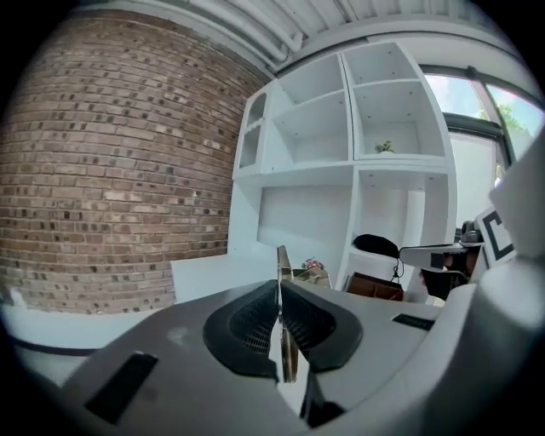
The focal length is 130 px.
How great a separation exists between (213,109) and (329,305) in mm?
1113

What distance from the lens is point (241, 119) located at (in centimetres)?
85.6

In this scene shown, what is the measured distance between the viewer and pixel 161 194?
57.9 centimetres

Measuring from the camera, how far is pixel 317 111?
46.9cm

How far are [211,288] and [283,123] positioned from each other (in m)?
0.85

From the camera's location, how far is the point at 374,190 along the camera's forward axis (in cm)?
52.8

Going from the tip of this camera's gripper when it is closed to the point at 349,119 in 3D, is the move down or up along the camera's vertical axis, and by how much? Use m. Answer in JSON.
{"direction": "up", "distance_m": 0.375}

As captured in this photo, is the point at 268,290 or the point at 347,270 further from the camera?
the point at 347,270

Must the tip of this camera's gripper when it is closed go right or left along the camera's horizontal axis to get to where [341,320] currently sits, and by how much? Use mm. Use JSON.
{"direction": "right", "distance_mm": 23}

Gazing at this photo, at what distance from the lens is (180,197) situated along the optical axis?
66.1cm

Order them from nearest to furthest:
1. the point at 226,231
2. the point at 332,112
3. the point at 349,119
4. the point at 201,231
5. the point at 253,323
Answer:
the point at 253,323, the point at 349,119, the point at 332,112, the point at 201,231, the point at 226,231

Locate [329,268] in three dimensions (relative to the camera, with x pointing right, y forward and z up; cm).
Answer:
(30.4, 67.2, -28.9)

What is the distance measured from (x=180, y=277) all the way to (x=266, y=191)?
31.12 inches

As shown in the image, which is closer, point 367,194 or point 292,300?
point 292,300

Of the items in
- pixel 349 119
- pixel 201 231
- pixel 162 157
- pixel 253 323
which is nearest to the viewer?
pixel 253 323

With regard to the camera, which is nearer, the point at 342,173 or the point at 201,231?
the point at 342,173

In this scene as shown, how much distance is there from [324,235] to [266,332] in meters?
0.68

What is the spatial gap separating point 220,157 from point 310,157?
1.963ft

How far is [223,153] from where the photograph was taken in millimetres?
816

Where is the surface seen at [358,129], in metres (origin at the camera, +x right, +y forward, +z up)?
(0.273, 0.329, 0.288)

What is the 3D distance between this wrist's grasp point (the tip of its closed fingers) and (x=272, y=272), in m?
0.57

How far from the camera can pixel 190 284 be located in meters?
0.43

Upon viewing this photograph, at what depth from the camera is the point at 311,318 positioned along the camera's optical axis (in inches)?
2.66

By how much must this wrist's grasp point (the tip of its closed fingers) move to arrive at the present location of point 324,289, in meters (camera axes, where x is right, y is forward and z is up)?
(0.028, -0.026, 0.001)

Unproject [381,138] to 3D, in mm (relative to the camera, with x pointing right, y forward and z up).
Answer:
(479, 431, 361)

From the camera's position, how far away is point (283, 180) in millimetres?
680

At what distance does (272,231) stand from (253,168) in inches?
19.33
